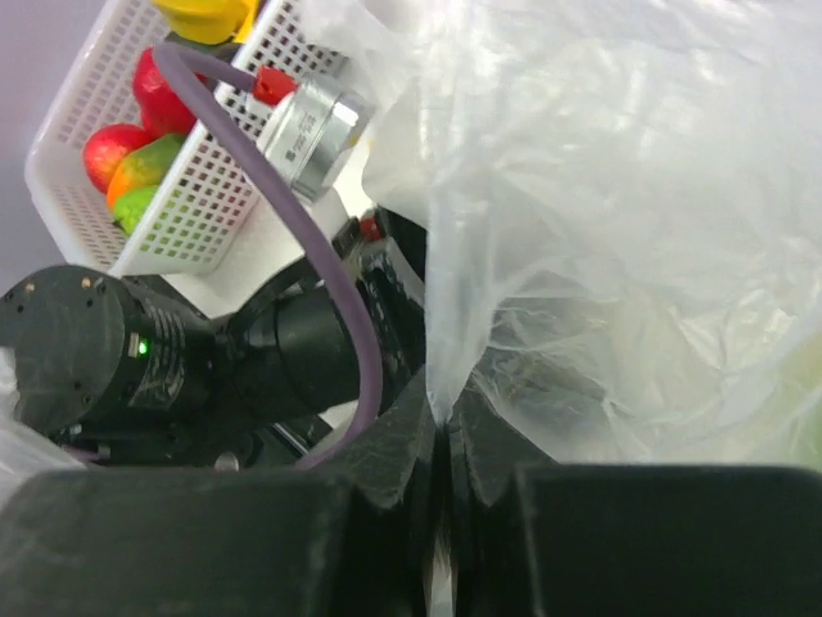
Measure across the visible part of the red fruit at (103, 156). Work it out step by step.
Real size ≈ 6.6 cm
Endpoints: (88, 174), (133, 125)
Size in the image = √((133 - 88)² + (174 - 125)²) = 67 px
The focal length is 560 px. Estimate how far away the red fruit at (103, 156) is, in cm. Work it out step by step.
Depth = focal length × real size / size in the image = 560 × 6.6 / 67 = 55.2 cm
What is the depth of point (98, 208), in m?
0.557
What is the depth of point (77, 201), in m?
0.551
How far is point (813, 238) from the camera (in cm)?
27.3
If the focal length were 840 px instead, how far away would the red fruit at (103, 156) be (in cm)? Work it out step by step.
Depth = focal length × real size / size in the image = 840 × 6.6 / 67 = 82.7 cm
